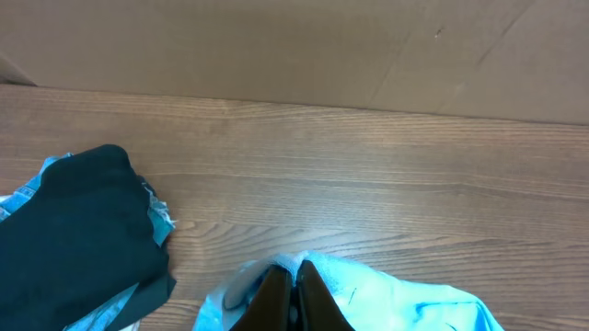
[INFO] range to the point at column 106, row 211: 33.6 centimetres.
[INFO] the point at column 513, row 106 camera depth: 60.1 centimetres.
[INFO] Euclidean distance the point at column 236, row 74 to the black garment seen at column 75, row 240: 35.6 centimetres.
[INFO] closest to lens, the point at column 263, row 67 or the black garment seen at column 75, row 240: The black garment seen at column 75, row 240.
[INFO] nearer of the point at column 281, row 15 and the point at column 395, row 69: The point at column 281, row 15.
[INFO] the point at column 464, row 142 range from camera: 60.8 centimetres.
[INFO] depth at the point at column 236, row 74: 53.8 centimetres.
